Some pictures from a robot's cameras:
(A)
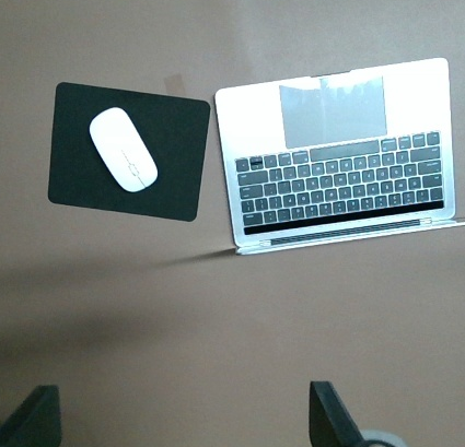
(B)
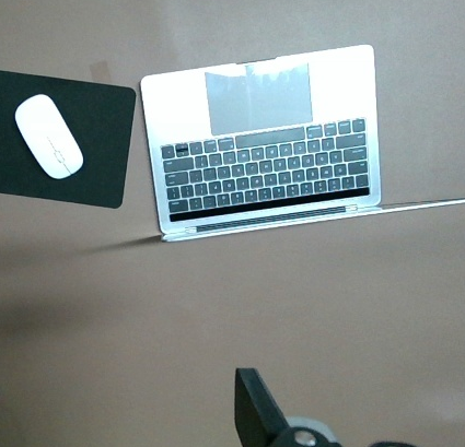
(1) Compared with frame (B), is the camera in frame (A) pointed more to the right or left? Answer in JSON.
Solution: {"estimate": "left"}
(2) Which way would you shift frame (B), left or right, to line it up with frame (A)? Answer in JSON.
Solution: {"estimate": "right"}
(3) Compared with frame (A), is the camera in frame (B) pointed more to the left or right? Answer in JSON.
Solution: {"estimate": "right"}
